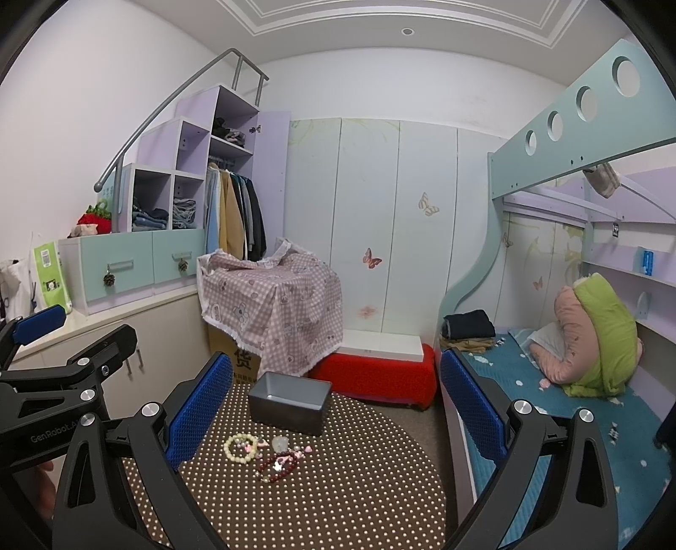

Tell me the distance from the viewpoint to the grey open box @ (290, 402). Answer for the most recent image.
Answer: about 16.6 in
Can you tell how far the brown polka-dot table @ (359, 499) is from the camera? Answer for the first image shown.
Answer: about 11.0 in
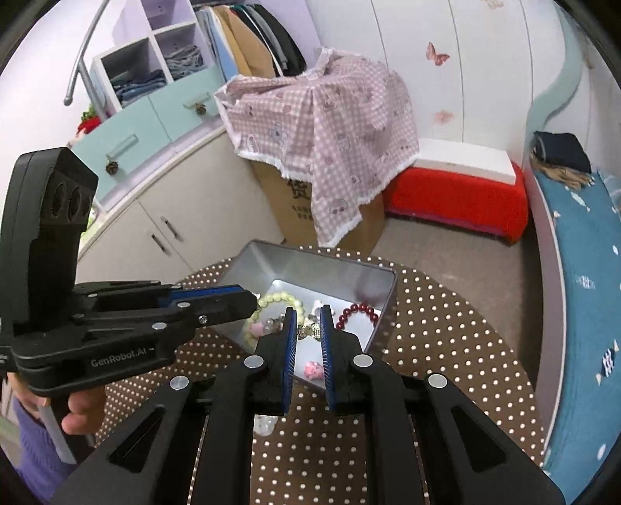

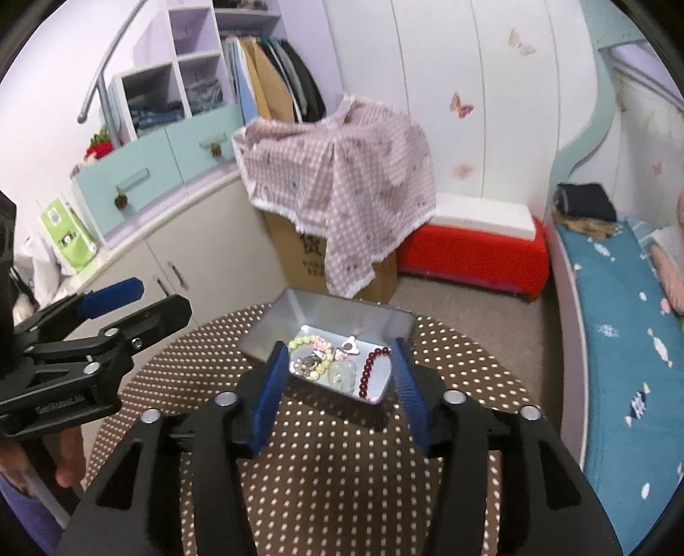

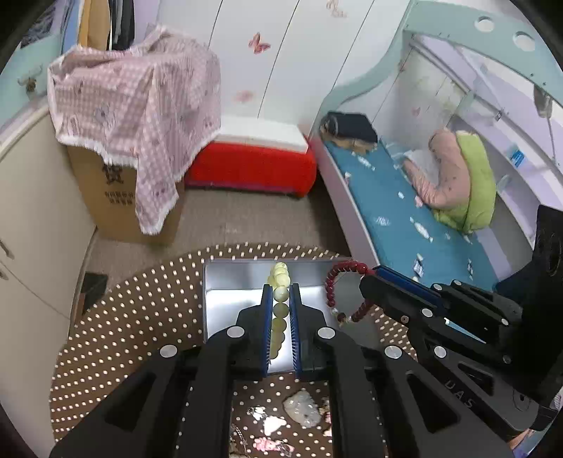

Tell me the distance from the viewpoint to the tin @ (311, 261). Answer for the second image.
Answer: about 8.1 in
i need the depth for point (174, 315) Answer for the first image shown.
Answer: about 40.3 in
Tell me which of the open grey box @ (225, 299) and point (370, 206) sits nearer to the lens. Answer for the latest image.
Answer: the open grey box @ (225, 299)
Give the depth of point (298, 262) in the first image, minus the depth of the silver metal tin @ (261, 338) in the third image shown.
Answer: 53.0 in
